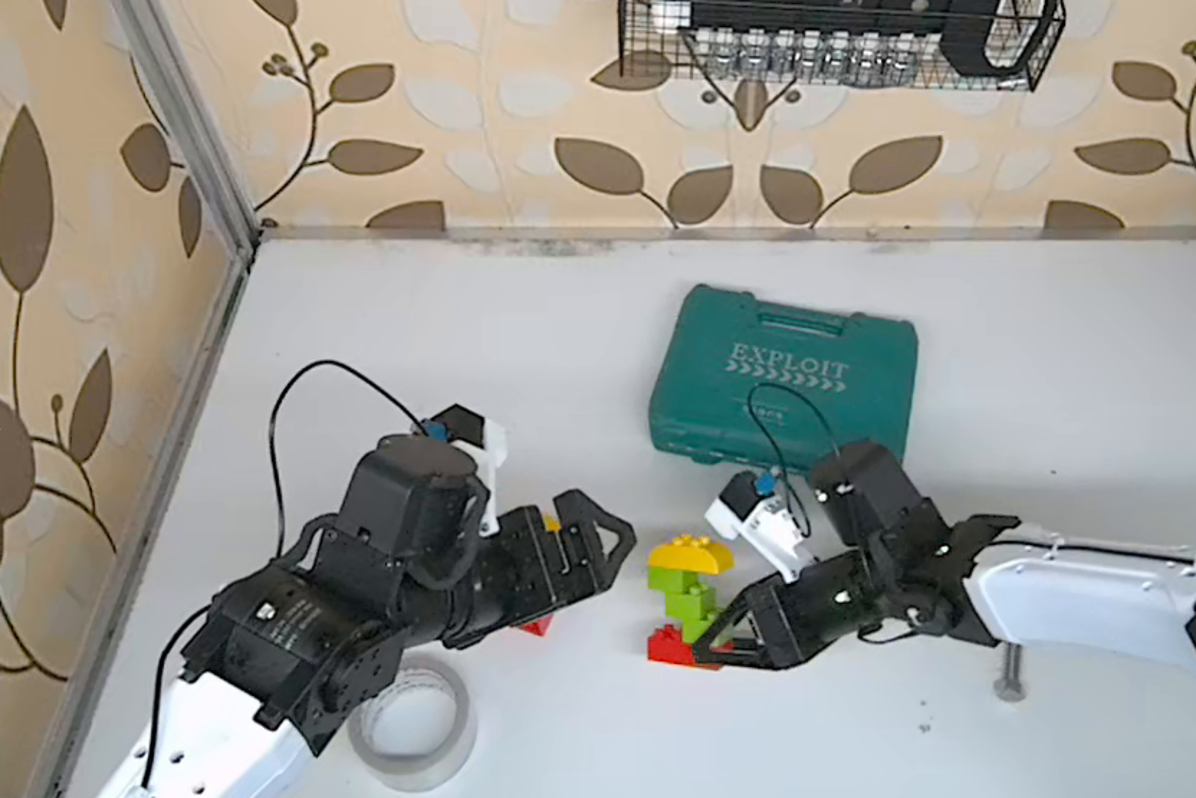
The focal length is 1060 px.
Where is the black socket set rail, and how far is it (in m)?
(989, 3), 0.846 m
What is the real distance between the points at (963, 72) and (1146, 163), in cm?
40.6
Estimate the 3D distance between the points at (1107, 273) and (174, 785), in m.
1.06
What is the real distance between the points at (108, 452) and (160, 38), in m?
0.41
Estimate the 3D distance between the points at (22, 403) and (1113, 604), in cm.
83.9
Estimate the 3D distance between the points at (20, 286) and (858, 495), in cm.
69.9
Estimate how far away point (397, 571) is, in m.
0.55
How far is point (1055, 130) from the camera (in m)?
1.14
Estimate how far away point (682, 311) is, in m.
1.10
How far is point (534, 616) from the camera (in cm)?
64.7
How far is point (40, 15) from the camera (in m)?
0.91
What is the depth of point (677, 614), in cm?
85.5
